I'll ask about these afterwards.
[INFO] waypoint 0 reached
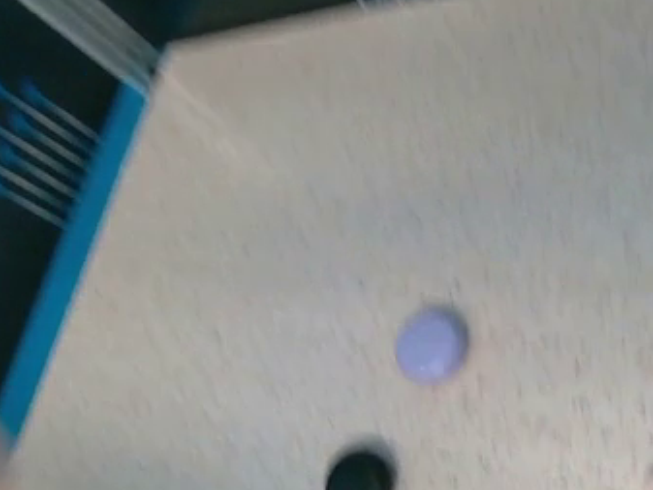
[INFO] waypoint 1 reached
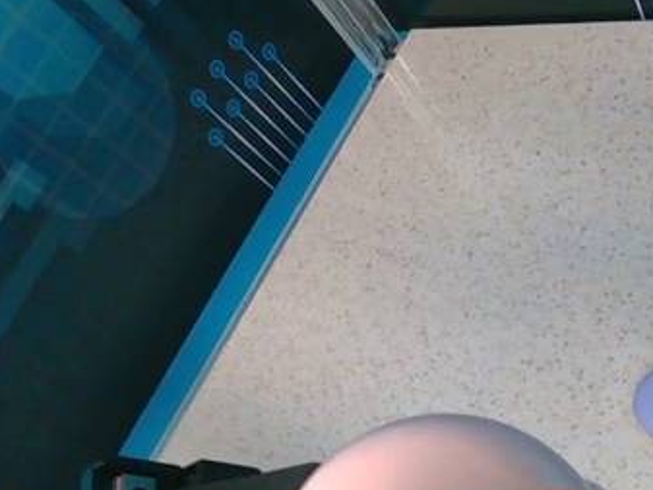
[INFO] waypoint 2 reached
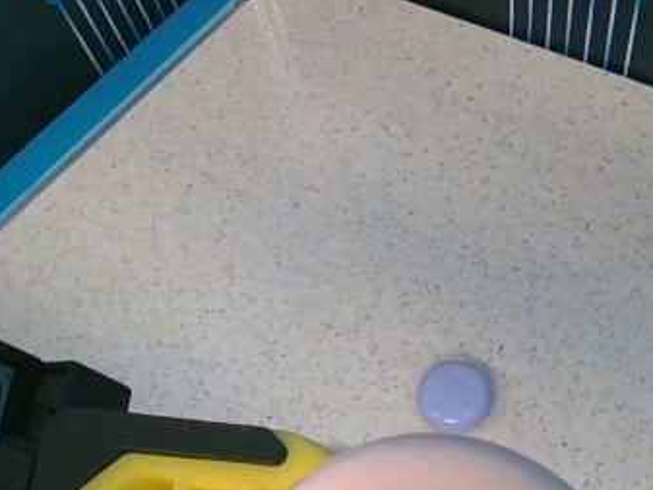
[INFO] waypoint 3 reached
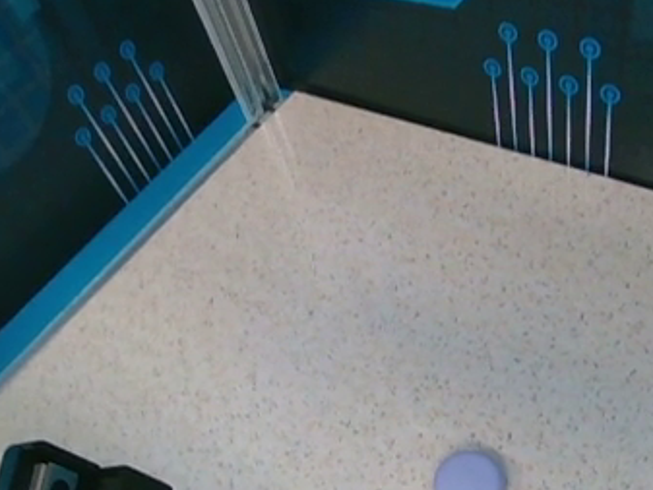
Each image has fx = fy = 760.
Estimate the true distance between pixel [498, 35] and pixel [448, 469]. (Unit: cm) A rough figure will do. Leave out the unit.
37
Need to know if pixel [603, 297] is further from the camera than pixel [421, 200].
no
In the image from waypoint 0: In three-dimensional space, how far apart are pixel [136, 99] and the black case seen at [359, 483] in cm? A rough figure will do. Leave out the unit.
61
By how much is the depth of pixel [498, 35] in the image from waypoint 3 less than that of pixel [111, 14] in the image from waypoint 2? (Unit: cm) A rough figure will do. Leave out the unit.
12
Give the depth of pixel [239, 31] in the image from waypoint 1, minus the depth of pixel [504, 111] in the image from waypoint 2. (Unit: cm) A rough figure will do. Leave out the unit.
16
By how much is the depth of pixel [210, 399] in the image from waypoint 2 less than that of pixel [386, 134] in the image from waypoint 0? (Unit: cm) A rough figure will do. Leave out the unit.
9
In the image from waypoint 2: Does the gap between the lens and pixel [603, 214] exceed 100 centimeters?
no
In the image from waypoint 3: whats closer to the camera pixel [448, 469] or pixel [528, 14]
pixel [448, 469]
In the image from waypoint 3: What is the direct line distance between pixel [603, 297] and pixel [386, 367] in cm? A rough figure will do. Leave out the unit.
18
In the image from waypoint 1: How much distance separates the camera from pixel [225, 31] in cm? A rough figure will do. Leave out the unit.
79
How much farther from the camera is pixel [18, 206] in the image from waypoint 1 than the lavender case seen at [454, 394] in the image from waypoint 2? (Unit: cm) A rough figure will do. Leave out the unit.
20
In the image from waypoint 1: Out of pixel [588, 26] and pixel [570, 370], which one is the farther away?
pixel [588, 26]
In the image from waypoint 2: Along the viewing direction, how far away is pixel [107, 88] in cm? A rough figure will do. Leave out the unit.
79
